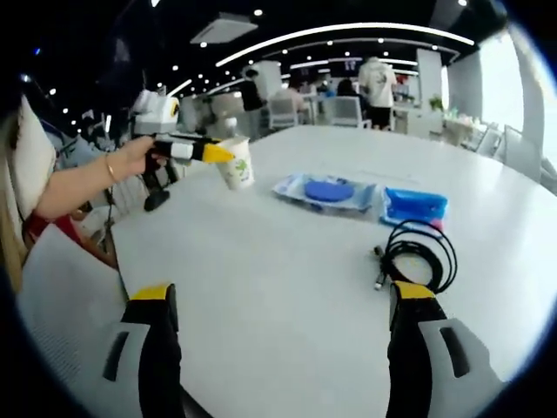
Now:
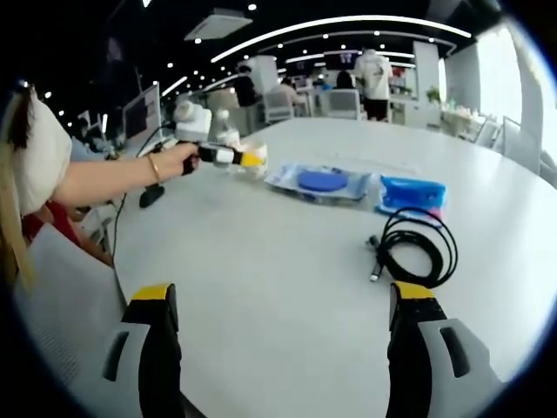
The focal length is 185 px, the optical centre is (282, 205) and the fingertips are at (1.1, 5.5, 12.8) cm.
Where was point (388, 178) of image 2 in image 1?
[392, 189]
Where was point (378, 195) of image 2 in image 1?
[382, 206]
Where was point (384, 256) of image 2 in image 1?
[387, 266]
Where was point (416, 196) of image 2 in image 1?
[419, 207]
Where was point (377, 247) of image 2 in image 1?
[381, 257]
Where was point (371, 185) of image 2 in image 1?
[376, 197]
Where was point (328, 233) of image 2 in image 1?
[334, 243]
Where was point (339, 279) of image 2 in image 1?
[344, 287]
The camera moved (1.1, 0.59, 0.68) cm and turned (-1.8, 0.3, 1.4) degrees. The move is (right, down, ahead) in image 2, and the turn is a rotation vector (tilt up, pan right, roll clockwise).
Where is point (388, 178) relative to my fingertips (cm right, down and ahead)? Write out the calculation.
In image 1: (392, 189)
Lens distortion: too large to triangulate
Depth by eye ≈ 28.7 cm
Right of the camera ≈ 18.9 cm
Down from the camera ≈ -4.9 cm
From the fingertips = (right, down, depth) − fingertips = (18.9, -4.9, 28.7) − (1.1, 5.5, 12.8) = (17.8, -10.4, 15.9) cm
Between the fingers? no
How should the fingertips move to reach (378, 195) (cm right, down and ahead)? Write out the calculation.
In image 1: (382, 206)
Lens distortion: small
Corrected for the turn = (382, 206) rotated by (1.8, -0.3, -1.4) degrees = (381, 198)
Parallax in x = 381 − 378 = 3 px, too small to triangulate
Depth by eye ≈ 28.2 cm
Right of the camera ≈ 16.2 cm
Down from the camera ≈ -1.8 cm
From the fingertips = (right, down, depth) − fingertips = (16.2, -1.8, 28.2) − (1.1, 5.5, 12.8) = (15.1, -7.3, 15.4) cm
Between the fingers? no
